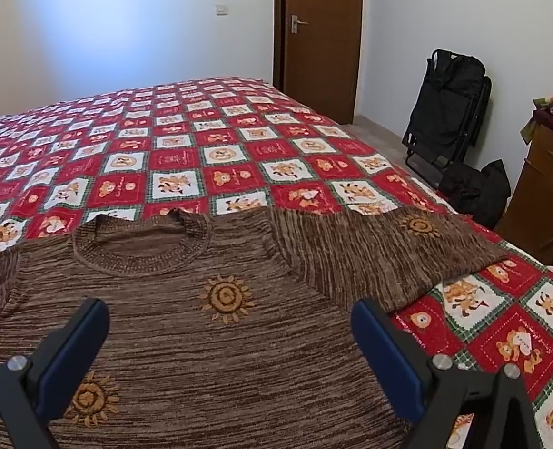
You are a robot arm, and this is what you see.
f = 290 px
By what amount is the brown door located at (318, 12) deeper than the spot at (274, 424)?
1.801m

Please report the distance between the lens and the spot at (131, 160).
0.499m

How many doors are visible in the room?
One door is visible in the room.

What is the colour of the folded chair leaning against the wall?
The folded chair is black.

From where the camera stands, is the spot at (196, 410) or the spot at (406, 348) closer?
the spot at (406, 348)

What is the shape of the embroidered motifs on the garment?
The embroidered motifs are shaped like suns, with round centres surrounded by rays.

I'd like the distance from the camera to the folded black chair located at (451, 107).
1.536m

